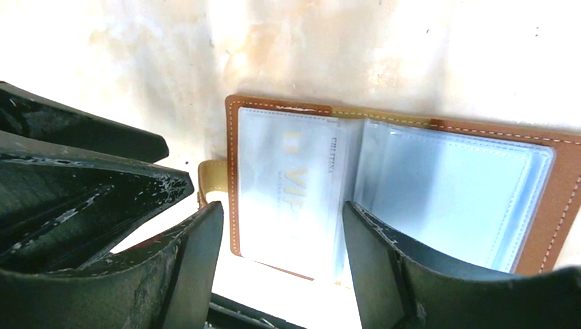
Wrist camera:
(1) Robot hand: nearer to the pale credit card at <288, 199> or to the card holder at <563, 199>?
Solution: The pale credit card is closer.
